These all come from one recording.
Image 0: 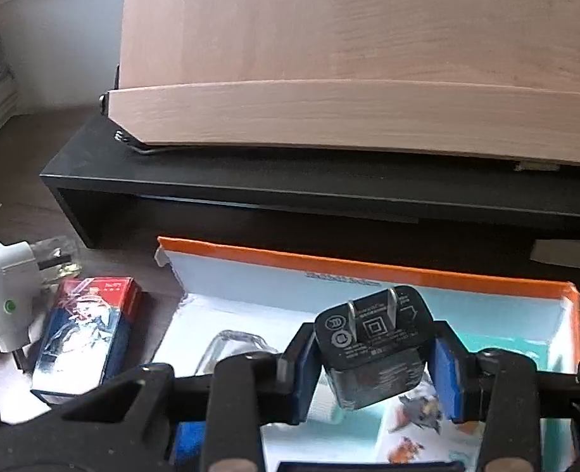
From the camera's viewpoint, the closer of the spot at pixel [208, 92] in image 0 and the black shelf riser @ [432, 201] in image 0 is the black shelf riser @ [432, 201] in image 0.
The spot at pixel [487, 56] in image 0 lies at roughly 210mm from the camera.
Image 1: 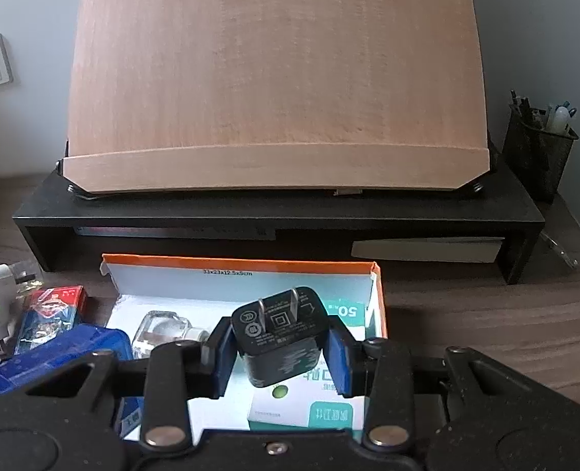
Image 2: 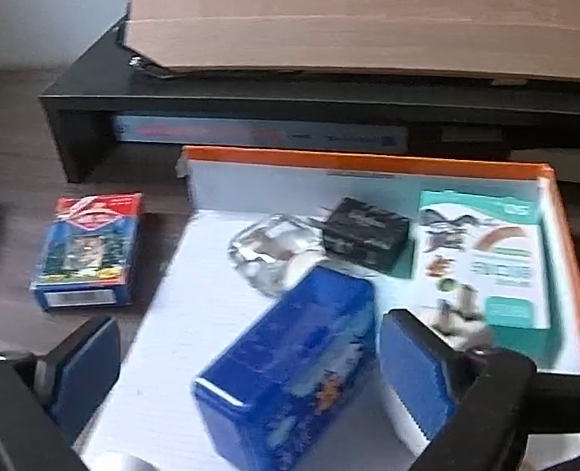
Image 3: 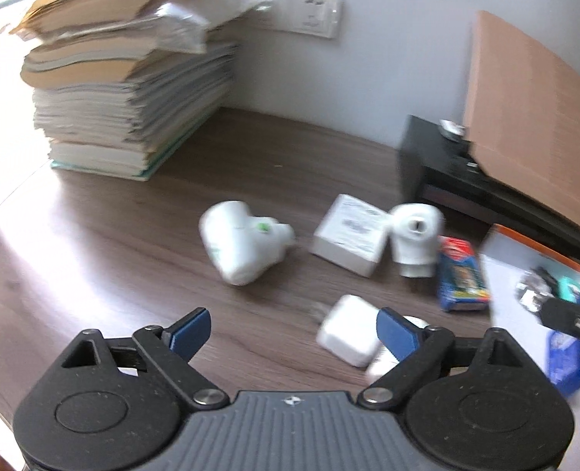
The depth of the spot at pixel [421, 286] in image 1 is 322mm.
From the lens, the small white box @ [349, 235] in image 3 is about 262mm away.
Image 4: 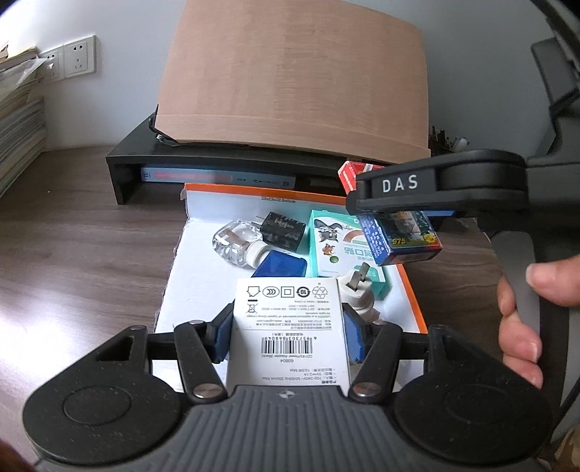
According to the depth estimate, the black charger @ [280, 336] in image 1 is 123mm from the camera.
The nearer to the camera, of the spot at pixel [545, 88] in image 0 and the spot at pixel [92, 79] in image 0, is the spot at pixel [545, 88] in image 0.
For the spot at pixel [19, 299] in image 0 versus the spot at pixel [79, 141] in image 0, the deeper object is the spot at pixel [79, 141] in image 0.
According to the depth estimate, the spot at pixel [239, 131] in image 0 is 254mm from the camera.
